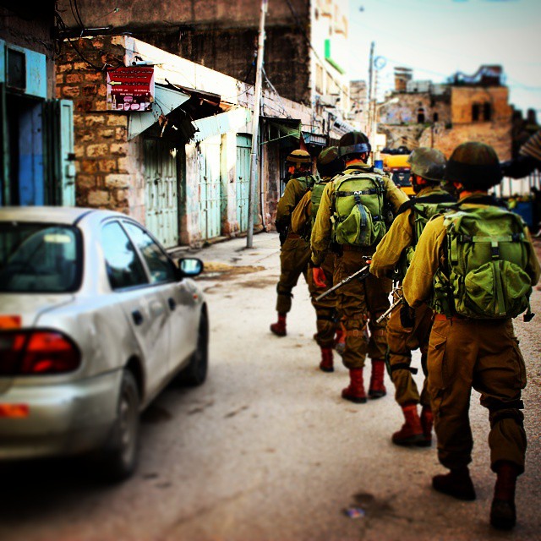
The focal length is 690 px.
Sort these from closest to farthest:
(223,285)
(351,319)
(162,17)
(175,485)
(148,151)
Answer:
(175,485) < (351,319) < (223,285) < (148,151) < (162,17)

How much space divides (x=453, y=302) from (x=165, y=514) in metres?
1.80

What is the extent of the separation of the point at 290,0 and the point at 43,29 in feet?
67.6

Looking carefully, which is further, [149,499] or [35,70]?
[35,70]

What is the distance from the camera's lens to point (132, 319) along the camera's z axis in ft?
11.7

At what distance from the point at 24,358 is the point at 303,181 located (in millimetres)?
4751

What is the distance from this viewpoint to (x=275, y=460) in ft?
13.4

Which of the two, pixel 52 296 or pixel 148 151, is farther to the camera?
pixel 148 151

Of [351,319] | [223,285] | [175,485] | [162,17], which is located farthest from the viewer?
[162,17]

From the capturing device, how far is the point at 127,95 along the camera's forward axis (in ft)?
39.9

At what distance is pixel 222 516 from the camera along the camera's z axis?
3.31 metres

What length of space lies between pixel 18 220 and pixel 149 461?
1499 millimetres

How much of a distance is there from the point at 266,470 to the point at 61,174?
5093 mm

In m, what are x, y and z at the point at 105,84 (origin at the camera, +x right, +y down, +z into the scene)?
(-2.97, -3.33, 12.43)

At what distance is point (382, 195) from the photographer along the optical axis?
553cm

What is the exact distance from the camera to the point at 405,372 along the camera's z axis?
180 inches

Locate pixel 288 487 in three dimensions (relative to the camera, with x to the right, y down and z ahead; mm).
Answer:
(97, 1160, 3705)

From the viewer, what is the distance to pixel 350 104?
4962 centimetres

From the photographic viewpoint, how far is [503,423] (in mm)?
3639

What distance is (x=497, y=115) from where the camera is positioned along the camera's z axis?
67.4 metres

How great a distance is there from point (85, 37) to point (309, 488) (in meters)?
10.8

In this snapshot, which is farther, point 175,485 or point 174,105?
point 174,105

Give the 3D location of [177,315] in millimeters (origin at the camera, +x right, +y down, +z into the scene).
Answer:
(-616, 298, 4562)
